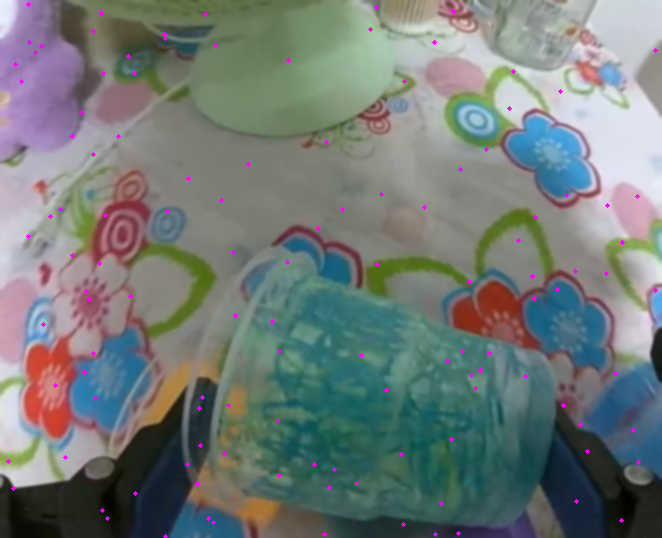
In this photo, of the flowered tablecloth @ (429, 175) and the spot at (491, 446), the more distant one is the flowered tablecloth @ (429, 175).
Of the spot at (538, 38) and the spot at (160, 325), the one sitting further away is the spot at (538, 38).
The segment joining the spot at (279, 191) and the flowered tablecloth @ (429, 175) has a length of 4 inches.
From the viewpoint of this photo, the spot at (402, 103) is 12 inches away.
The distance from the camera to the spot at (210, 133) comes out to 12 inches.
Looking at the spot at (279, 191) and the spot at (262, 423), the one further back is the spot at (279, 191).
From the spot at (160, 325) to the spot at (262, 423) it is 8 inches.
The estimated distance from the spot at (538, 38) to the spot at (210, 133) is 11 inches.
